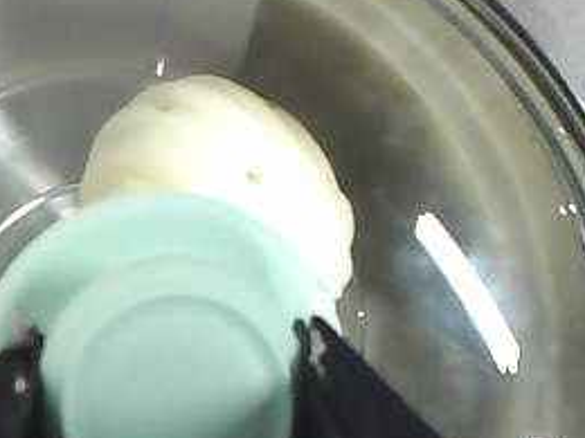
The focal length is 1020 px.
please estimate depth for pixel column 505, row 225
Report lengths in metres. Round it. I'd say 0.18 metres.
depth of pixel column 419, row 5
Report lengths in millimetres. I'd say 175 millimetres.
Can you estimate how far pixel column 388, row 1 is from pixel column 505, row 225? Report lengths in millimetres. Somewhere around 43 millimetres.
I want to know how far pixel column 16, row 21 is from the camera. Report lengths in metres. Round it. About 0.17 metres.
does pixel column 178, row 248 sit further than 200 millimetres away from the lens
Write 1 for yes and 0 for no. 0
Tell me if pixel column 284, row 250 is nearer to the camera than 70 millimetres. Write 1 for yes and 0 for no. 0
